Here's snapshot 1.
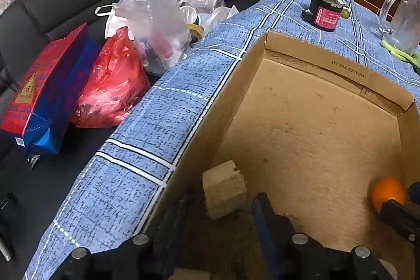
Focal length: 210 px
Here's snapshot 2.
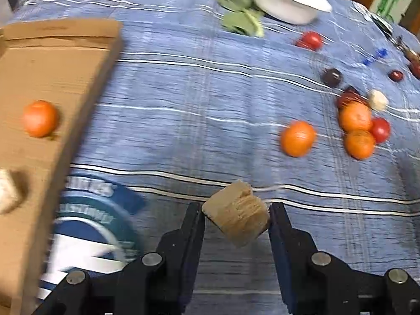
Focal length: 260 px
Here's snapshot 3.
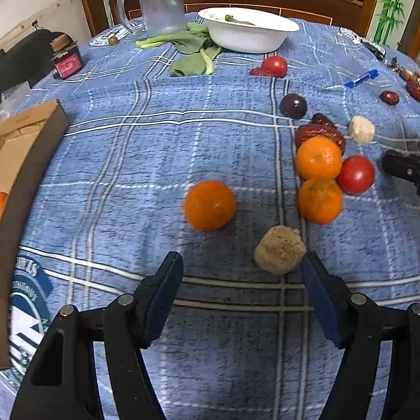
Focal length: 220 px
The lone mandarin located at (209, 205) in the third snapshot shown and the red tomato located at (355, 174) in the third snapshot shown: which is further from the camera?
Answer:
The red tomato.
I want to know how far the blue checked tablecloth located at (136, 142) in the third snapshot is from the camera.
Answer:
Approx. 18.1 cm.
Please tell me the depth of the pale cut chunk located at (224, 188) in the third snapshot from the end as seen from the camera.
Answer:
Approx. 12.4 cm.
